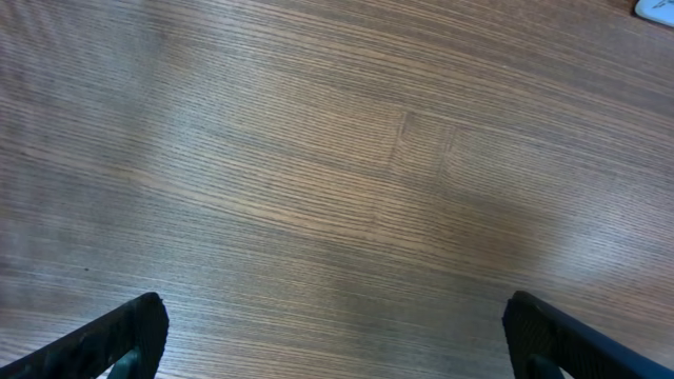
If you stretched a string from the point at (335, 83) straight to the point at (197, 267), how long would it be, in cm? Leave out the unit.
15.6
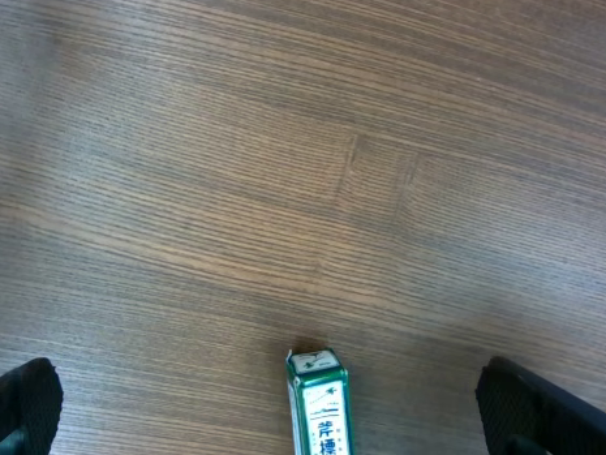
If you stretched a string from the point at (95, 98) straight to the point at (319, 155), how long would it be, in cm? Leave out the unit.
12.3
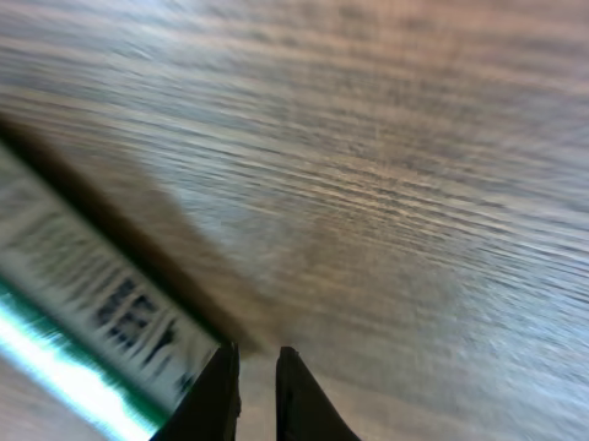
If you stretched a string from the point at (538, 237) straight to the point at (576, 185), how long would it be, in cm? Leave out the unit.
1.2
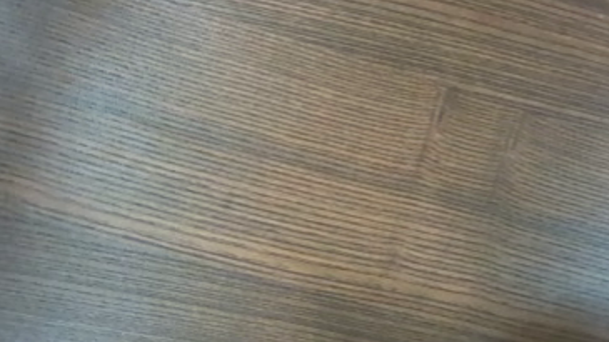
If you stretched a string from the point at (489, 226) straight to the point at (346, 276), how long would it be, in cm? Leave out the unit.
6.9
